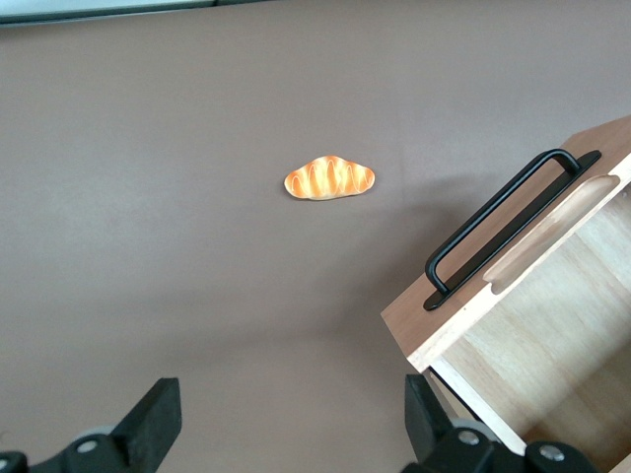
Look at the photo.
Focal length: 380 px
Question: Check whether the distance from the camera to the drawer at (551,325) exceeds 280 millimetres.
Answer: yes

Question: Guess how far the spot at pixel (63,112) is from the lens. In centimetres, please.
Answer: 59.0 centimetres

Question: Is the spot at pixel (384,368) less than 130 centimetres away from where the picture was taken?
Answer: yes

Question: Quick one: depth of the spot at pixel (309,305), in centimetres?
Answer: 60.7 centimetres

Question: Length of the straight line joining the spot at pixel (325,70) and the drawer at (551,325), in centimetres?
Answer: 46.0 centimetres

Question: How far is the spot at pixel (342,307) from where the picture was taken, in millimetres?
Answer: 606 millimetres

